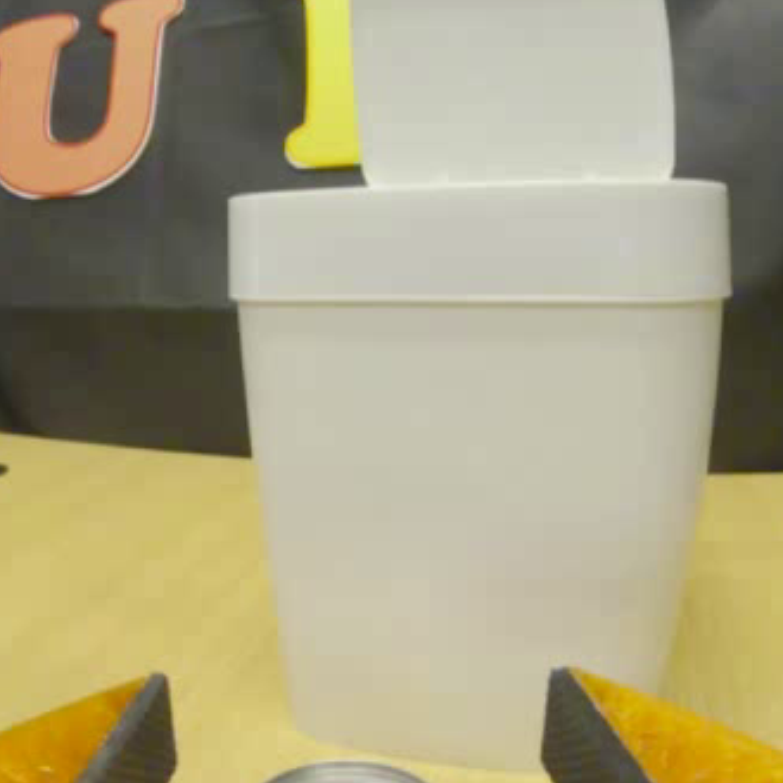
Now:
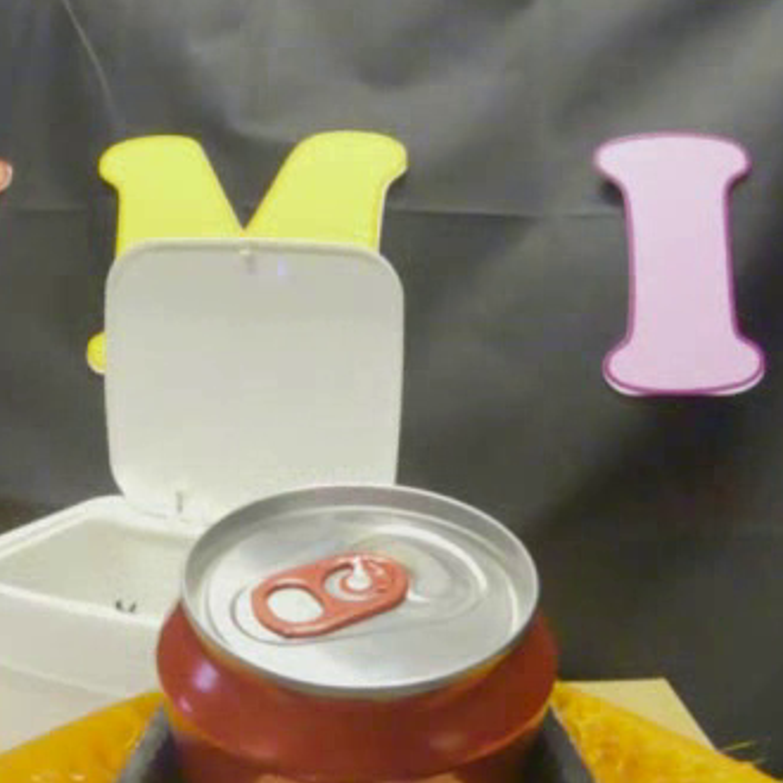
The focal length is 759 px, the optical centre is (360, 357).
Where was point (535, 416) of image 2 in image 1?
[758, 165]
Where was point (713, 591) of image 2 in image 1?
out of view
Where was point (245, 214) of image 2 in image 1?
hidden
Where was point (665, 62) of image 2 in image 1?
out of view
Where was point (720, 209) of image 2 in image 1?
out of view
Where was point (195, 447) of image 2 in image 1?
[460, 135]
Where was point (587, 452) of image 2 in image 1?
out of view
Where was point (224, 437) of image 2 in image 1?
[491, 120]
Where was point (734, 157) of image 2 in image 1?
out of view
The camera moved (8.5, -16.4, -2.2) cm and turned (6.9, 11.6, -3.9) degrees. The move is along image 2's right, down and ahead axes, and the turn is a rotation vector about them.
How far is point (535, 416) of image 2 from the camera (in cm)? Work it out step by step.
Same point in image 1: (758, 165)
Lens distortion: too large to triangulate
Depth ≈ 74.8 cm
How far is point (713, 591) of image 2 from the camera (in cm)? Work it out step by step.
Same point in image 1: out of view, so can't triangulate
Depth ≈ 71.9 cm
